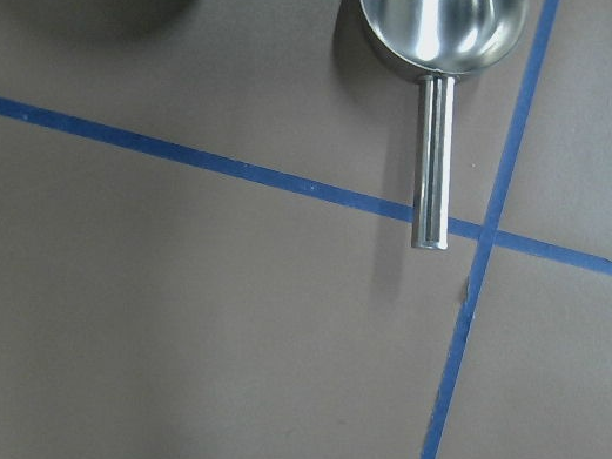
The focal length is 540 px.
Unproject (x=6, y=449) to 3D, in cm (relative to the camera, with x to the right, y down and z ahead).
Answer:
(-17.5, 12.8, 31.9)

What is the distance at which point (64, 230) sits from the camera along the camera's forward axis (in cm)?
31.6

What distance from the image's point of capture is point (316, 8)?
327 millimetres

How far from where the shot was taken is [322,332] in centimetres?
34.0

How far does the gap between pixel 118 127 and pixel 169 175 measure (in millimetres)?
40

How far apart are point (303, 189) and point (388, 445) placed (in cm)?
17.3

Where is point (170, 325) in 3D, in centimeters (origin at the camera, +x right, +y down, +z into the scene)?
(-8.1, 5.8, 32.7)

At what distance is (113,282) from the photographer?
0.321 meters

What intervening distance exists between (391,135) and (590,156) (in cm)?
13.6

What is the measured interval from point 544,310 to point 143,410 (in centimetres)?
26.3

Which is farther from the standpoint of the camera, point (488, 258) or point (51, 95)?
point (488, 258)

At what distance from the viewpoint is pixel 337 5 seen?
32.9 cm

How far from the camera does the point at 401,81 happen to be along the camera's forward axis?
337mm

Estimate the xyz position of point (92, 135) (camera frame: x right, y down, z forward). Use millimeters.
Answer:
(-123, -54, 315)

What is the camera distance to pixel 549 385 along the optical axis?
0.361m

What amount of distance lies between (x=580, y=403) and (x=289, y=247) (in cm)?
22.5

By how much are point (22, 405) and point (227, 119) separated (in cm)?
20.6

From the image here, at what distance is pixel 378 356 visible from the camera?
345mm

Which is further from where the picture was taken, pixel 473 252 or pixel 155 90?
pixel 473 252

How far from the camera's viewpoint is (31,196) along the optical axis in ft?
1.025
